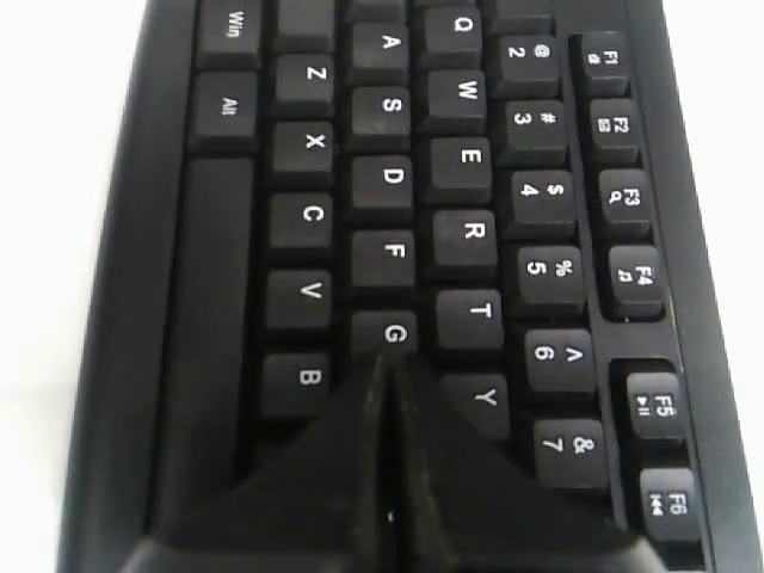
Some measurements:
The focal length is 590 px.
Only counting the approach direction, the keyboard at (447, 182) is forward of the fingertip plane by 3.6cm.
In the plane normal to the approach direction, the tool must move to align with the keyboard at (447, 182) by 1.5cm to the right and 4.3cm up.
